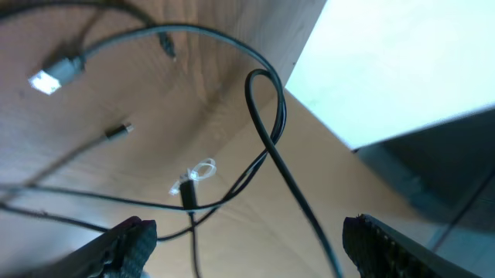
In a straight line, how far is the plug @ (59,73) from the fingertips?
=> Approximately 16.9cm
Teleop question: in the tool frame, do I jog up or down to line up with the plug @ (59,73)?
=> Up
